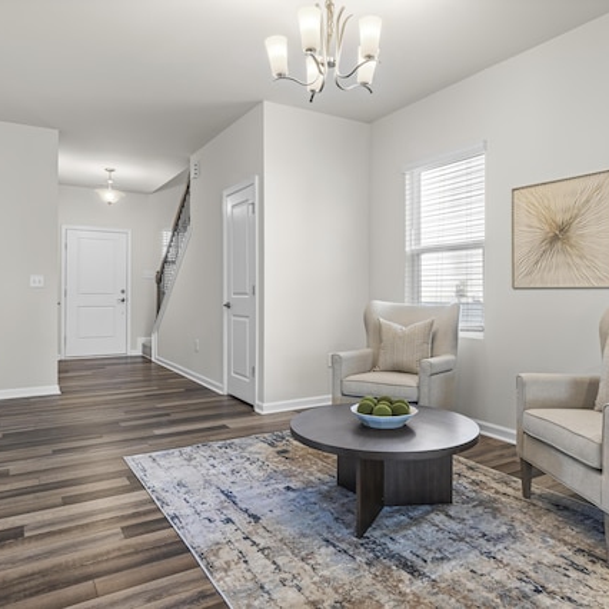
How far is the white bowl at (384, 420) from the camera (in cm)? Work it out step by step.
Edge pixels: (350, 411), (418, 412)
True span: about 30.9 cm
Span in pixels = sqrt((418 - 350)^2 + (412 - 411)^2) = 68 px
Focal length: about 530 px
Depth = focal length * true span / span in pixels = 530 * 30.9 / 68 = 240.8 cm
